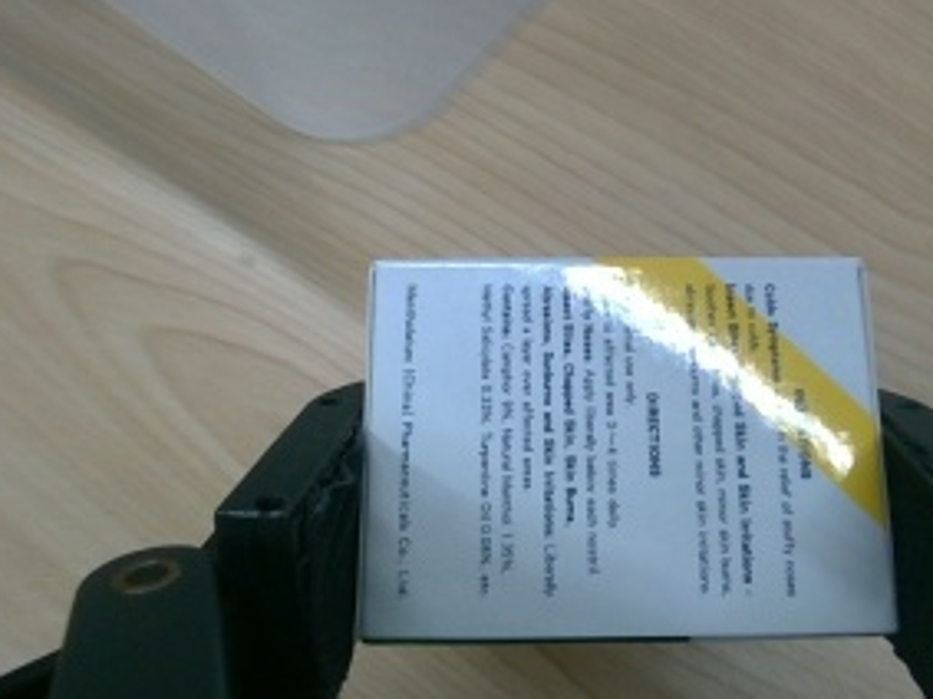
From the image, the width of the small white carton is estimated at six centimetres.
